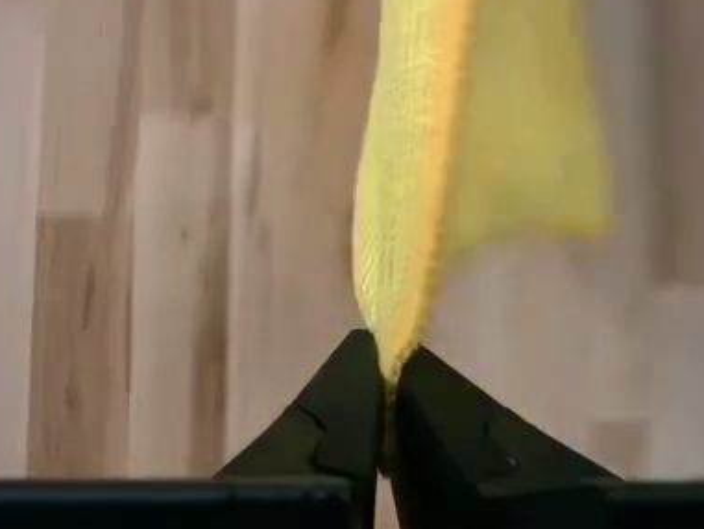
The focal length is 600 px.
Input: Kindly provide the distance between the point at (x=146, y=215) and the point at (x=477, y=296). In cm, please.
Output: 16.6
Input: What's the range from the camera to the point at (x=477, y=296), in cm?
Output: 30.4
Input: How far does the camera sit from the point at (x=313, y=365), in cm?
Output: 28.7
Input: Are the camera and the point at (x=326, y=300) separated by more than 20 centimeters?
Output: yes
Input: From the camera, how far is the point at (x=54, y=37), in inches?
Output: 10.8
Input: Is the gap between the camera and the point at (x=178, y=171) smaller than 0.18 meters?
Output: no
